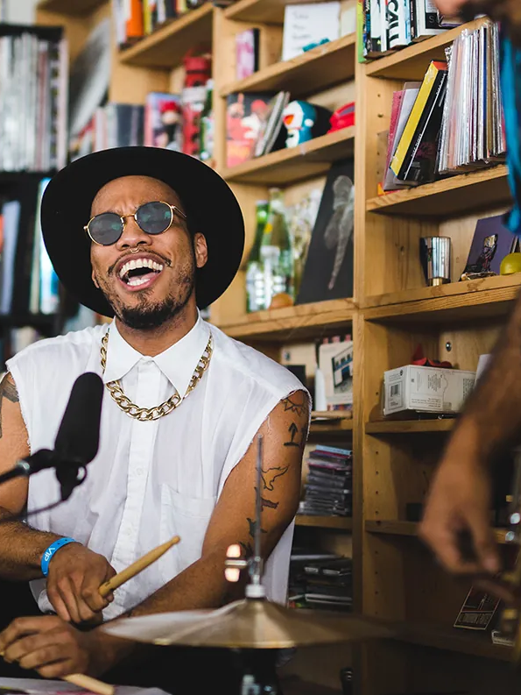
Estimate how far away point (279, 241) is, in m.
3.29
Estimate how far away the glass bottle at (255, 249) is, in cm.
329.7
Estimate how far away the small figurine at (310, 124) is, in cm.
311.9
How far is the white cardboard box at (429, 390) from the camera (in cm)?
263.7
